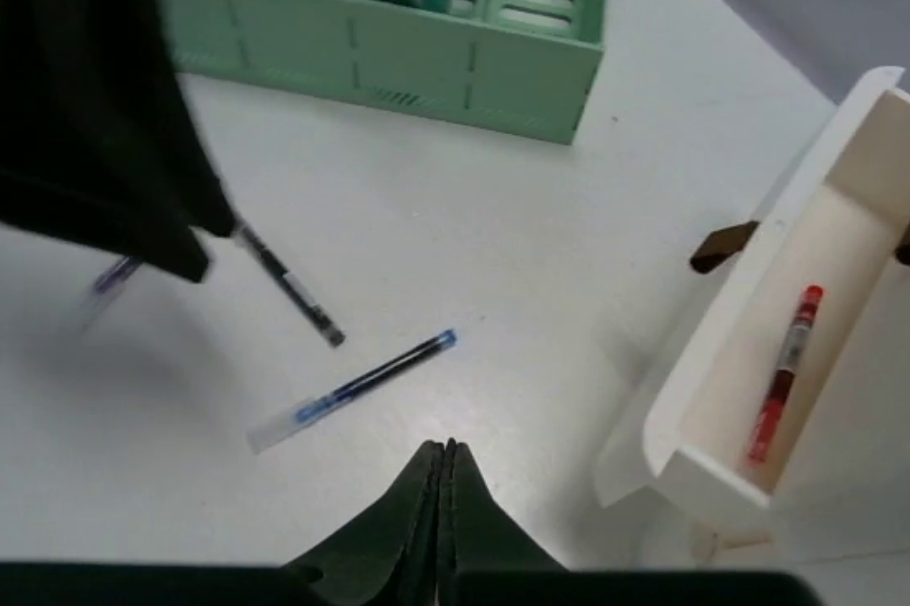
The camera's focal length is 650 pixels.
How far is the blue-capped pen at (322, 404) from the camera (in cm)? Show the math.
Real span ≈ 14.4 cm
Edges: (250, 444), (454, 332)
Span in pixels = √((454 - 250)² + (444 - 332)²) = 233 px
Depth = focal length × real span / span in pixels = 650 × 14.4 / 233 = 40.2 cm
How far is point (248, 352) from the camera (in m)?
0.41
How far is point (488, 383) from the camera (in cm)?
41.5
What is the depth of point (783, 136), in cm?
50.6
